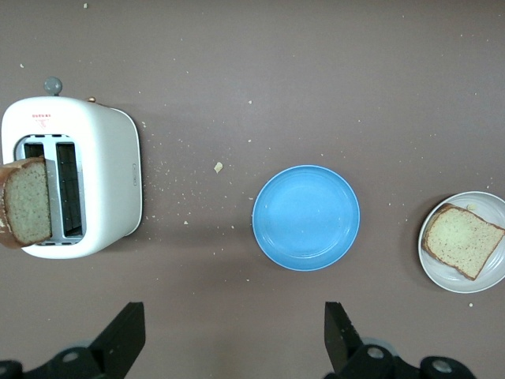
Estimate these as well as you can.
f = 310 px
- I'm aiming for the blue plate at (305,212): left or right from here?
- Right.
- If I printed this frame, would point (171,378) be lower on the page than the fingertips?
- Yes.
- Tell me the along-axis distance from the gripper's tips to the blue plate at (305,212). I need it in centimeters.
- 41.6cm.
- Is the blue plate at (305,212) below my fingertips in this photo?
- No.
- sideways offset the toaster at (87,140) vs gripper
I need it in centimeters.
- 21.2cm left.
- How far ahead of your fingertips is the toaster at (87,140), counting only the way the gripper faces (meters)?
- 0.248m.
